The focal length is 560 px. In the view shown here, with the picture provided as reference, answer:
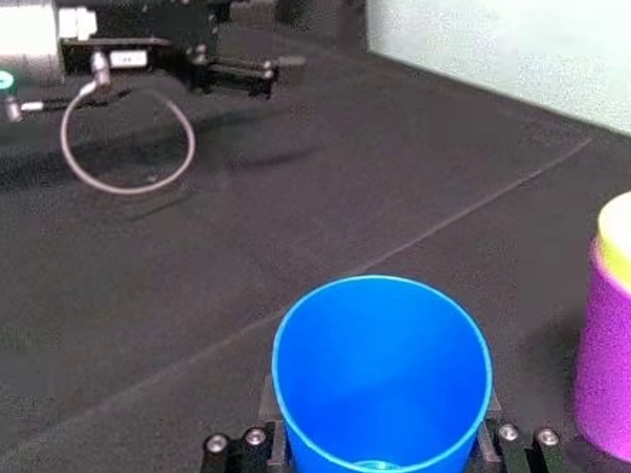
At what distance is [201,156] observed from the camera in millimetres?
457

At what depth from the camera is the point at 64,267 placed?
337 millimetres

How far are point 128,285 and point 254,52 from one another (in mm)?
464

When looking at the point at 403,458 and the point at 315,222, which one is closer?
the point at 403,458

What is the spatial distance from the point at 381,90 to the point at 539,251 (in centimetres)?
29.7

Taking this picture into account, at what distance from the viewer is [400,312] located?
17.6cm

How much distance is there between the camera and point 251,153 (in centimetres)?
45.7

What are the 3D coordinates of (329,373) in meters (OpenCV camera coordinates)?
(0.005, 0.045, 0.184)

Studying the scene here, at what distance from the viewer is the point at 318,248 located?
344mm

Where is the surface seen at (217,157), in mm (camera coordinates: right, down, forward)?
(-79, -64, 454)

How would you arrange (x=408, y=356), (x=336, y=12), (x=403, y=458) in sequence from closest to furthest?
(x=408, y=356), (x=403, y=458), (x=336, y=12)

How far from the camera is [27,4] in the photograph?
32.8cm

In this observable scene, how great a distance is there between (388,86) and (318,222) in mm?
276

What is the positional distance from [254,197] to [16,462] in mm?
220

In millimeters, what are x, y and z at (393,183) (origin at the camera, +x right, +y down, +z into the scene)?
(58, -39, 410)

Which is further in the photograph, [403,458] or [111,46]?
[111,46]

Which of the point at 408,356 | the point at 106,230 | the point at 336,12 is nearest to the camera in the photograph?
the point at 408,356

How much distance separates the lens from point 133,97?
1.869ft

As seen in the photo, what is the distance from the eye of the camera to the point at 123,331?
0.289 meters

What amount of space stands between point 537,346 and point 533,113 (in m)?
0.315

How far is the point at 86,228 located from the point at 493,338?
0.261 meters

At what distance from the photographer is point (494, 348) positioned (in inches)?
10.64

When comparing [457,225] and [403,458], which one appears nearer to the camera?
[403,458]
